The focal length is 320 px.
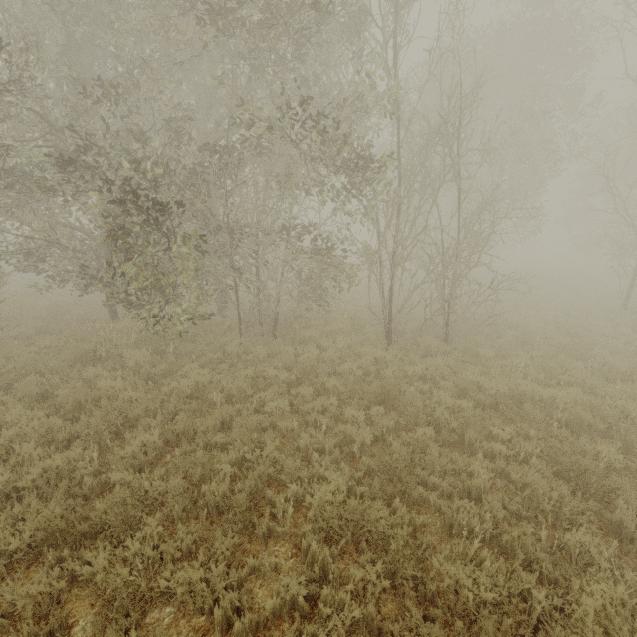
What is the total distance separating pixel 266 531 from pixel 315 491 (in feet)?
2.59

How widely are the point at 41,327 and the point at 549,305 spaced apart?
2093 centimetres

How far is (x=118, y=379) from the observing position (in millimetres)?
7805

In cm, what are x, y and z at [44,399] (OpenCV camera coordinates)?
(-639, 189, 742)

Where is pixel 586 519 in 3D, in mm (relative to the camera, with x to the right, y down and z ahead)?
(3517, 2629, 4176)

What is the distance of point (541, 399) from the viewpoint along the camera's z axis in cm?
740

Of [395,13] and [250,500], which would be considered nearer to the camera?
[250,500]

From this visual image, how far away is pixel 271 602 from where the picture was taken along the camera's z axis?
10.6 feet

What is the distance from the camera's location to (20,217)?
8391 mm

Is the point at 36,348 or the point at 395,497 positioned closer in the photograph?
the point at 395,497

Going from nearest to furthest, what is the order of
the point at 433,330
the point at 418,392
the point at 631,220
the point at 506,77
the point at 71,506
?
the point at 71,506 < the point at 418,392 < the point at 433,330 < the point at 631,220 < the point at 506,77

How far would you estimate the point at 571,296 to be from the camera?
695 inches

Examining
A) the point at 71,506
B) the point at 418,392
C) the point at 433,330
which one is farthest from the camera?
the point at 433,330

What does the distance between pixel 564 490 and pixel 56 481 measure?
7.37 meters

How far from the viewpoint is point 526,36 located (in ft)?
62.0

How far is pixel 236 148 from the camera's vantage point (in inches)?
329

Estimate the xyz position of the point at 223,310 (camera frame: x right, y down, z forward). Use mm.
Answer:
(-3910, -348, 13102)

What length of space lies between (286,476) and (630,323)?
14.9 m

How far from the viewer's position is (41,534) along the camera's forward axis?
3566 mm

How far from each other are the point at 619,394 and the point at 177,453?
9491 millimetres

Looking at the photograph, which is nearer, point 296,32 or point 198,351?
point 296,32

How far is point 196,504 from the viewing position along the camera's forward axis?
15.4 ft

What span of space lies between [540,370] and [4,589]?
35.4 feet
